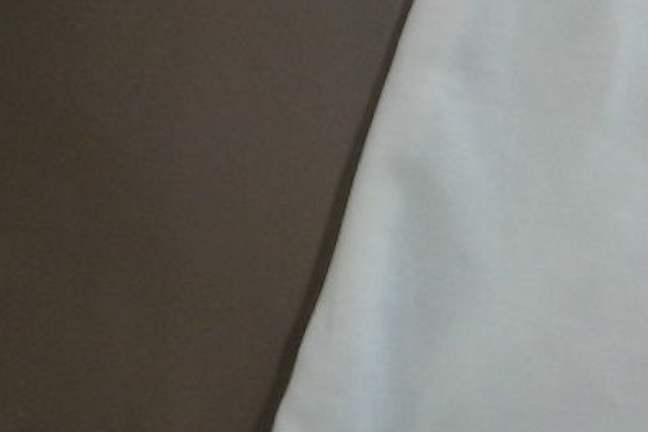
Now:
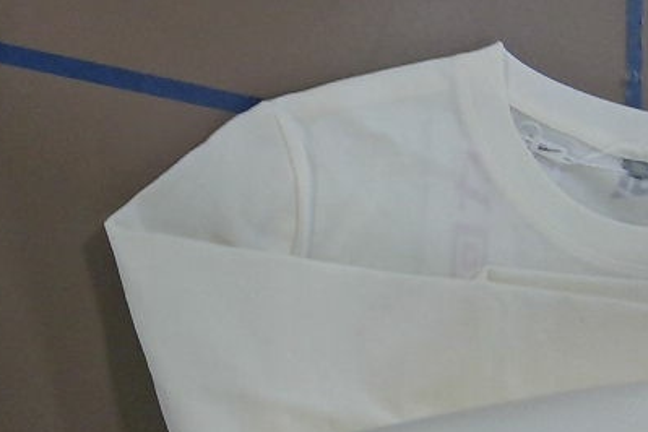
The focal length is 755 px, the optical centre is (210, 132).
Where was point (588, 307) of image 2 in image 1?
out of view
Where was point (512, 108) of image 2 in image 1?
out of view
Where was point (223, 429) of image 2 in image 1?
out of view
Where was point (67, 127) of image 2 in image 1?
out of view
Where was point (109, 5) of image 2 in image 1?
out of view
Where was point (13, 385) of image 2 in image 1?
out of view
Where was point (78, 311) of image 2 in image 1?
out of view
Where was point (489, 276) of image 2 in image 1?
out of view
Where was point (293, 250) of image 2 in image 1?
out of view
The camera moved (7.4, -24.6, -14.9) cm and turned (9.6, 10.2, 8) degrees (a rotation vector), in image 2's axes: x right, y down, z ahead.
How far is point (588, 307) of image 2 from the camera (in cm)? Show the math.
Match in image 1: out of view, so can't triangulate
Depth by eye: about 37.5 cm
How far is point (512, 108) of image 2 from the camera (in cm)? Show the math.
Match in image 1: out of view, so can't triangulate
Depth by eye: about 39.4 cm
